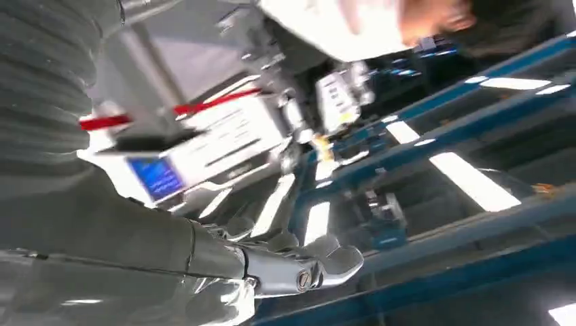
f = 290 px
From the lens, the spot at pixel (297, 113) is about 1.96 meters away.
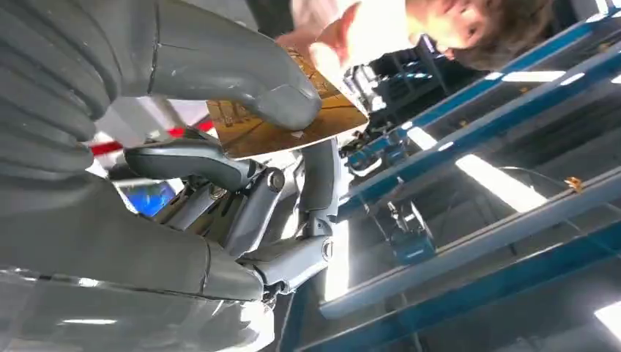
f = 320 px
From the lens, the spot at pixel (370, 100) is about 2.14 meters away.
